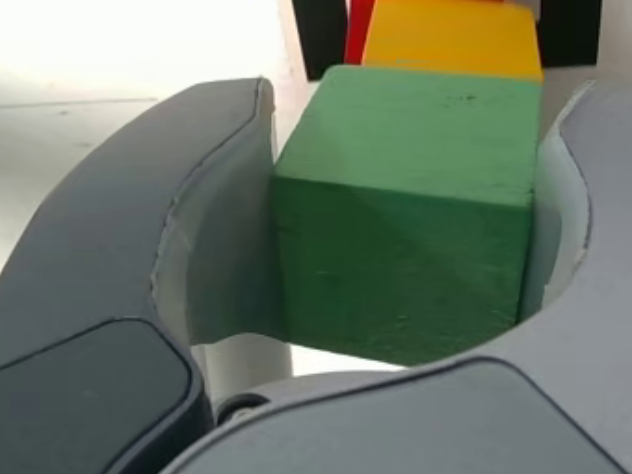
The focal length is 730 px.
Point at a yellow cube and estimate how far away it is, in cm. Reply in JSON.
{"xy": [428, 32], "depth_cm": 17.5}
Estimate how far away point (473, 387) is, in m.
0.061
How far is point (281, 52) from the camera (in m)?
0.260
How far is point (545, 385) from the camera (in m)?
0.060
